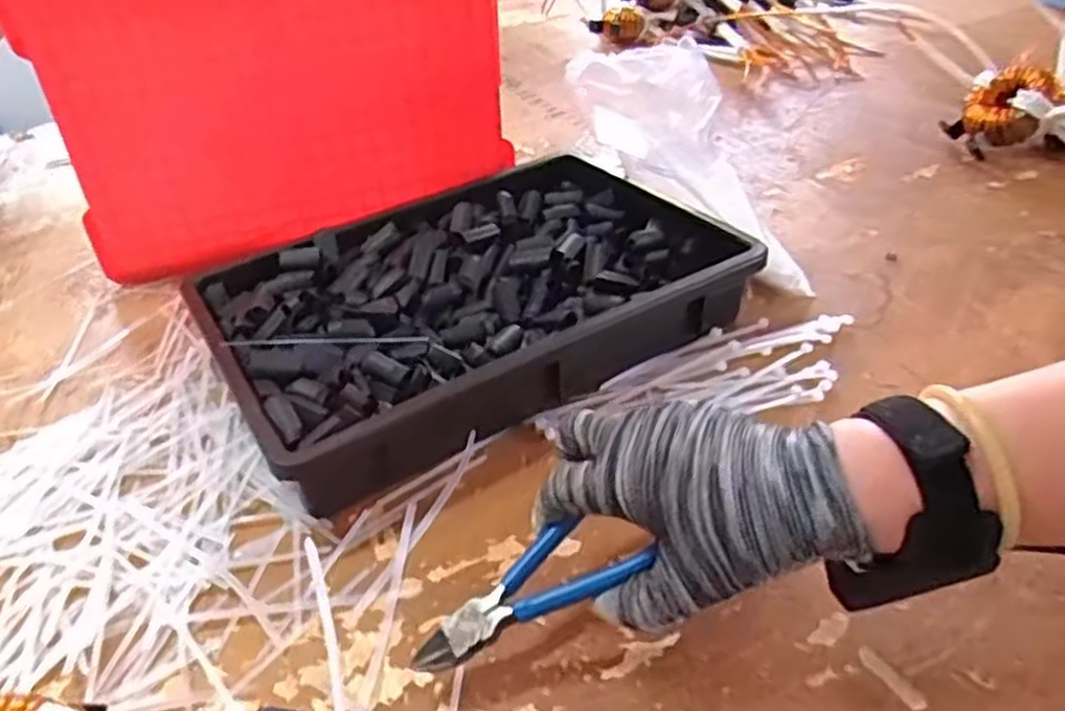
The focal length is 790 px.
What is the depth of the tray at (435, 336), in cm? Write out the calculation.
Endpoints: (269, 469), (751, 237)
Actual size ~ 39.9 cm
Size in pixels = sqrt((751 - 269)**2 + (469 - 237)**2) = 535 px
Distance from the camera = focal length * actual size / size in pixels = 790 * 39.9 / 535 = 58.9 cm
